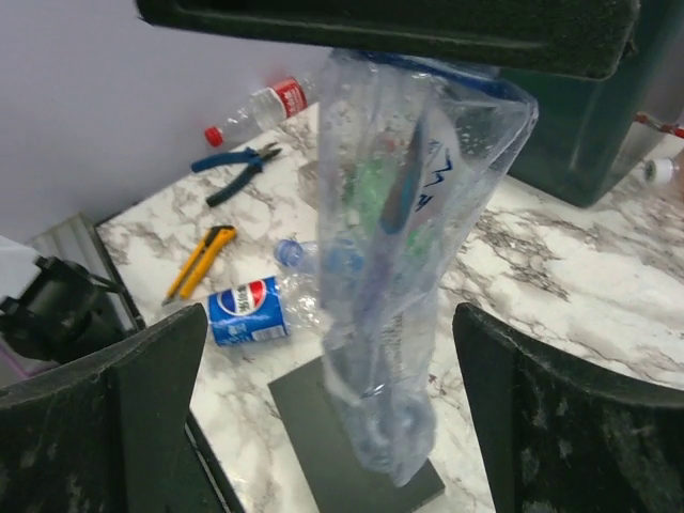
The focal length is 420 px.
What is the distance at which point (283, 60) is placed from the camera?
0.73 metres

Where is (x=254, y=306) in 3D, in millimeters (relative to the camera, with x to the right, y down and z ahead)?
(-96, 50, 446)

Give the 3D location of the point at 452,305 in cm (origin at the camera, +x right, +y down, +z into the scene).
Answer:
(11.8, 5.0, 46.2)

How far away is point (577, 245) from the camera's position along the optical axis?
0.48m

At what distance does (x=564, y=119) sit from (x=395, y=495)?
1.327 ft

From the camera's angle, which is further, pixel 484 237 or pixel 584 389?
pixel 484 237

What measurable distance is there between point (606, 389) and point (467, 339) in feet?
0.20

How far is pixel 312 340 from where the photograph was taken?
1.516 ft

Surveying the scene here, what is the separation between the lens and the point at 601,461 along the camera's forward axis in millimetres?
63

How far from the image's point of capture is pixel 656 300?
0.43m

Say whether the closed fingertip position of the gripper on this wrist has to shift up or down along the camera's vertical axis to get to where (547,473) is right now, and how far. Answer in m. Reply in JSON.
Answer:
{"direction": "down", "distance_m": 0.022}

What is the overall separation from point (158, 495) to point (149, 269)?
0.51 metres

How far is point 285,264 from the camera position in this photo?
1.677 ft

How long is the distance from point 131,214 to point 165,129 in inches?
5.78

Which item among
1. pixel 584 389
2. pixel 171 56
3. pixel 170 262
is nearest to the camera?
pixel 584 389

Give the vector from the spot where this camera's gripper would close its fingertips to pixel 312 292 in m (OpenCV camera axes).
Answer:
(-0.031, 0.017, 0.318)

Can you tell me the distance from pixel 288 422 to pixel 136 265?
1.117 ft

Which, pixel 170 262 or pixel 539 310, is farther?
pixel 170 262

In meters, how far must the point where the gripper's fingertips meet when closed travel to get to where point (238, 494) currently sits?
0.31

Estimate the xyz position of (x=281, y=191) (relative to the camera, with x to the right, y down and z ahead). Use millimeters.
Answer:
(-96, -102, 629)

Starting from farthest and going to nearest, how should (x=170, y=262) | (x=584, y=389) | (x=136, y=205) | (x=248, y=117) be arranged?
(x=248, y=117)
(x=136, y=205)
(x=170, y=262)
(x=584, y=389)

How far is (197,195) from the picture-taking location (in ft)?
2.16

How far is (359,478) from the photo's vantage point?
1.144 feet

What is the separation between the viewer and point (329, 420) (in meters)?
0.38

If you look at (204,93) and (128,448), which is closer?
(128,448)

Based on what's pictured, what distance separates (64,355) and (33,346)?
0.04 m

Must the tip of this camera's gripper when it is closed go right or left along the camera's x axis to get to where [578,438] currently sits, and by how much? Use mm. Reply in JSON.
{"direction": "right", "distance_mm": 44}
